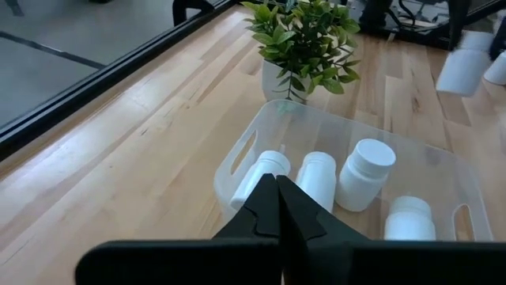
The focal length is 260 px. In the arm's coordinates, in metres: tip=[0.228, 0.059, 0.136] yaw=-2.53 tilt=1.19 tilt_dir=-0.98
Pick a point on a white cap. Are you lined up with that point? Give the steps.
White cap: pixel (371, 158)
Where the gripper would land if it went straight down: below the image
Error right in the image ~ 0.101 m
Error up in the image ~ 0.097 m
Image right, in the arm's axes = (cos(yaw), sin(yaw)) = (cos(-2.53), sin(-2.53)) = (-0.819, -0.574)
Image up, in the arm's axes = (-sin(yaw), cos(yaw)) = (0.574, -0.819)
Move = error right * image right + error up * image up = 0.101 * (-0.819, -0.574) + 0.097 * (0.574, -0.819) = (-0.027, -0.137) m
Target = tip + move = (0.228, 0.059) + (-0.027, -0.137) = (0.201, -0.078) m
Length of the move = sqrt((-0.027)**2 + (-0.137)**2) = 0.140 m
Lined up (within 0.02 m)? 0.140 >= 0.02, so no
